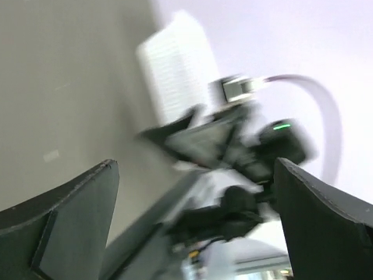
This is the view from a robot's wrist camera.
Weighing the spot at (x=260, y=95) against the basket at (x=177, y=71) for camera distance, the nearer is the basket at (x=177, y=71).
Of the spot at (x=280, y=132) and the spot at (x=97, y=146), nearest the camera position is the spot at (x=97, y=146).
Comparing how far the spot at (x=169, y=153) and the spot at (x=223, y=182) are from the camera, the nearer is the spot at (x=169, y=153).
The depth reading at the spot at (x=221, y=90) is 49.0 centimeters.
